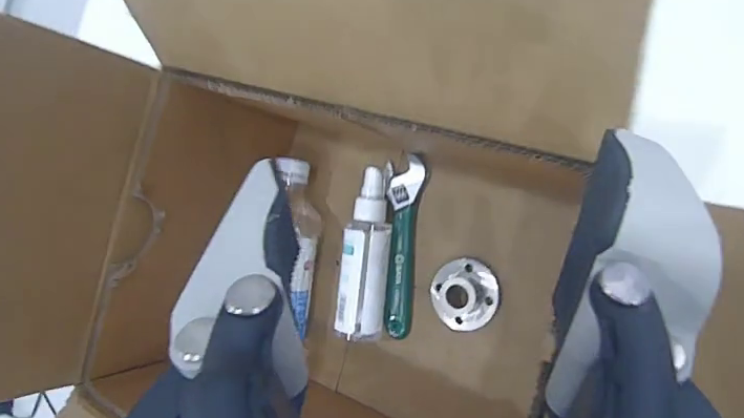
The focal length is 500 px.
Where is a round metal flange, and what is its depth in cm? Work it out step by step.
Pixel: (465, 292)
Endpoints: (464, 257), (464, 332)
Apparent span = 332 - 257 = 75 px
Real span ≈ 5.9 cm
Distance = focal length · real span / apparent span = 500 · 5.9 / 75 = 39.3 cm
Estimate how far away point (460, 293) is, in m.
0.411
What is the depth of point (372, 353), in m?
0.433
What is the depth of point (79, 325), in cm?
32.9
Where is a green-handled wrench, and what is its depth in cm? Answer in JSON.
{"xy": [401, 252], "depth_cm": 42.6}
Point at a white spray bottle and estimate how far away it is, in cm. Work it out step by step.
Pixel: (361, 264)
Endpoints: (357, 341), (374, 166)
Apparent span = √((374 - 357)² + (341 - 166)²) = 176 px
Real span ≈ 14.3 cm
Distance = focal length · real span / apparent span = 500 · 14.3 / 176 = 40.6 cm
